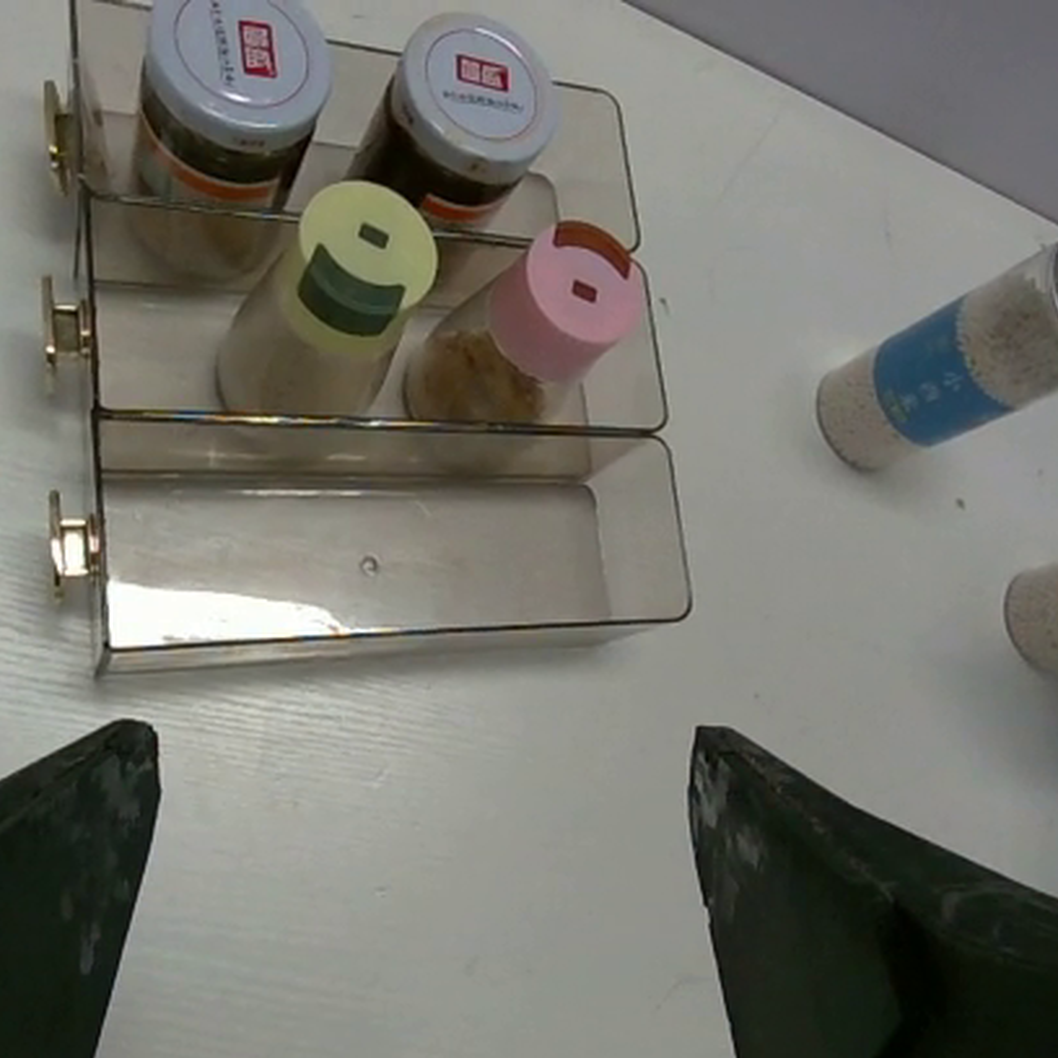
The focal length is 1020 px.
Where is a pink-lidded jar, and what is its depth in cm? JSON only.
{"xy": [512, 351], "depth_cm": 37.0}
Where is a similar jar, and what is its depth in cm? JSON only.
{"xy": [465, 117], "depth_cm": 36.3}
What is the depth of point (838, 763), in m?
0.498
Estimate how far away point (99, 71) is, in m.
0.369
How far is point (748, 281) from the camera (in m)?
0.535
